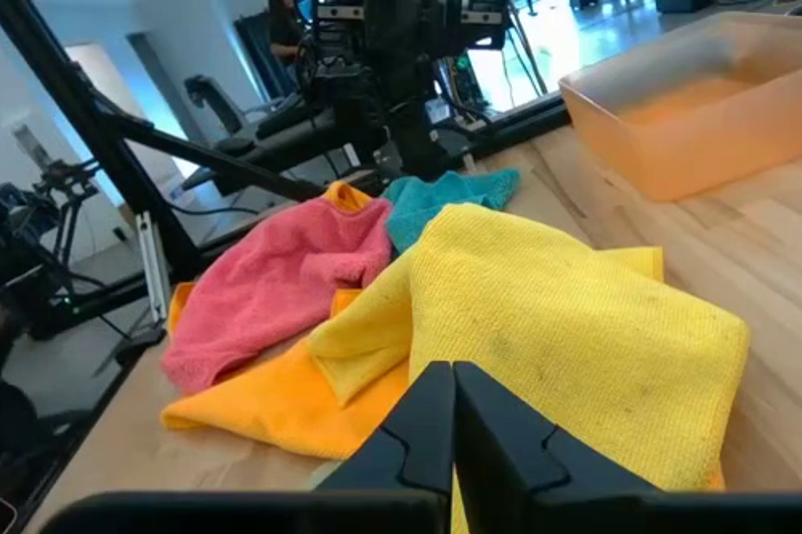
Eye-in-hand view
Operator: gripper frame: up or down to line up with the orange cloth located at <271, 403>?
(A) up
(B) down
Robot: B
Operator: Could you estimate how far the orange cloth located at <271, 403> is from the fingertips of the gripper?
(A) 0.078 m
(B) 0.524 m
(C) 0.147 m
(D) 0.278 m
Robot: D
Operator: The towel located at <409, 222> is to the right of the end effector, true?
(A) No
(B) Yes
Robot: A
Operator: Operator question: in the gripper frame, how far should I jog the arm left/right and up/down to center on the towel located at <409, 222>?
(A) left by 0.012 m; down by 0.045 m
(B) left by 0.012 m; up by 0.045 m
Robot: A
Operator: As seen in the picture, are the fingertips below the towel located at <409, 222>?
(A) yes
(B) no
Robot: A
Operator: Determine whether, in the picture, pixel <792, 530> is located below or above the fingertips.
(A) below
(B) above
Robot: A
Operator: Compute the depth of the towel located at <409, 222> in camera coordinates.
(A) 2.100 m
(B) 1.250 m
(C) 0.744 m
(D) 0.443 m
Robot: D
